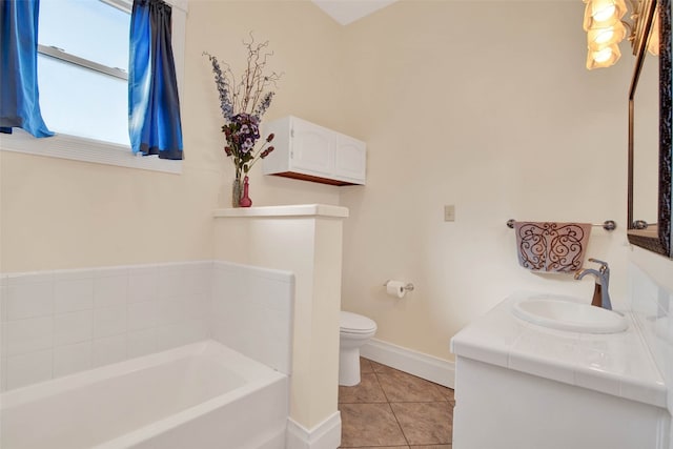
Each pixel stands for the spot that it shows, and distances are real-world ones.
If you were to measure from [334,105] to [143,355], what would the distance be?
7.86ft

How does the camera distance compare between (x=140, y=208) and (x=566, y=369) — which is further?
(x=140, y=208)

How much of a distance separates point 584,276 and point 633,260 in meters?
0.23

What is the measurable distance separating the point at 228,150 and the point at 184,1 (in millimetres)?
862

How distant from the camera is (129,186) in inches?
63.4

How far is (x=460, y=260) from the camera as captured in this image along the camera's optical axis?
2174 mm

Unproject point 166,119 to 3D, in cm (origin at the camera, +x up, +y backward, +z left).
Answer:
(55, -161, 89)

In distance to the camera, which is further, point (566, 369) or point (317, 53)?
point (317, 53)

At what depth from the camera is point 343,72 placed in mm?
2908

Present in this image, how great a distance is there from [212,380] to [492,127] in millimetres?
2287

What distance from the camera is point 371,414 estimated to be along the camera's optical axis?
6.03 feet

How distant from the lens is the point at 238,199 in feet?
6.40

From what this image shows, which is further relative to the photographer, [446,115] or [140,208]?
[446,115]

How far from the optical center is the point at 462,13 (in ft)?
7.23

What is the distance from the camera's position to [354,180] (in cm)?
259

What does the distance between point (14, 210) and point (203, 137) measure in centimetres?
95

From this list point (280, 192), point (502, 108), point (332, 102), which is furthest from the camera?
point (332, 102)

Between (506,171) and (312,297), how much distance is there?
150 centimetres

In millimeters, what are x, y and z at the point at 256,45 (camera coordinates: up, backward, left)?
(1272, -2191, 573)

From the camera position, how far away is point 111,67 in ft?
5.29

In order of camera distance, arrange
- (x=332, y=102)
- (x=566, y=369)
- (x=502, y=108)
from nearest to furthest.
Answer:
(x=566, y=369), (x=502, y=108), (x=332, y=102)

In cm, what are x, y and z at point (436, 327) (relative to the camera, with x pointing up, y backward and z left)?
(-76, -228, -74)

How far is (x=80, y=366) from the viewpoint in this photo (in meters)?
1.46
